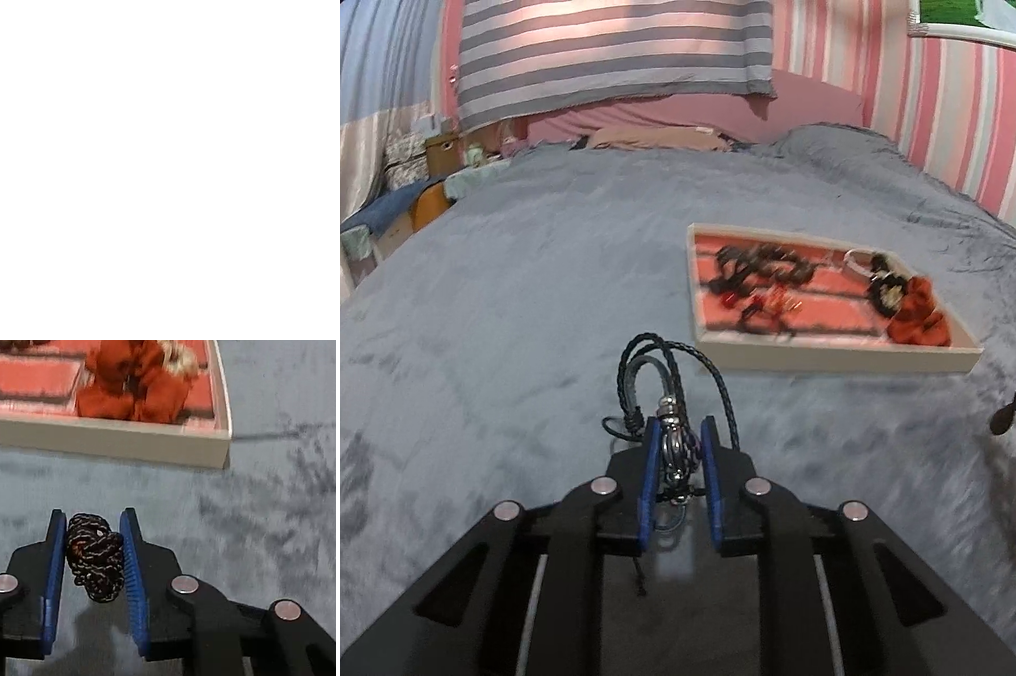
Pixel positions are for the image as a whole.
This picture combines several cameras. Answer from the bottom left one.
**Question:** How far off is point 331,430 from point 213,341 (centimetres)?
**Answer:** Around 13.6 centimetres.

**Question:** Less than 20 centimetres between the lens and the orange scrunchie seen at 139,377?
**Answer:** Nope.

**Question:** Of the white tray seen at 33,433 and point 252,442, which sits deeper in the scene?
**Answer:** Point 252,442.

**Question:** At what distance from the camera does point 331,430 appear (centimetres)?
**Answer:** Around 27.8 centimetres.

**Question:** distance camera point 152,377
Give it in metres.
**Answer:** Around 0.237 metres.

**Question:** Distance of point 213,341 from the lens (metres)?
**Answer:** Around 0.287 metres.

